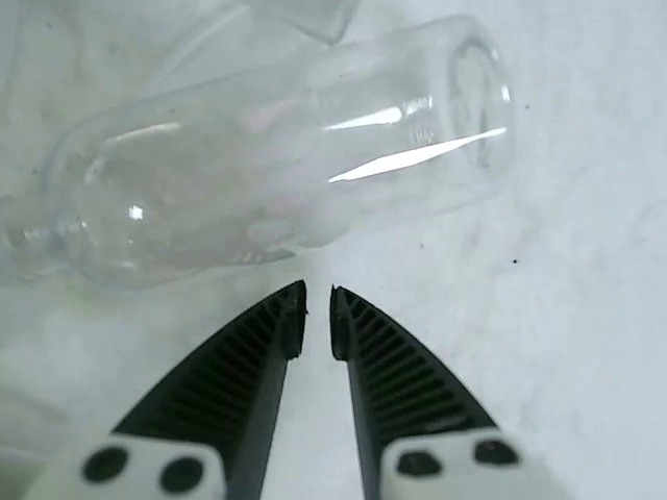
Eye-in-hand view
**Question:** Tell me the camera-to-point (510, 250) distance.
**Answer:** The depth is 151 millimeters.

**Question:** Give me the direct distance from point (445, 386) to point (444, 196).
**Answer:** Looks like 66 millimeters.

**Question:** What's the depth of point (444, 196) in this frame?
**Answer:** 145 millimeters, roughly.

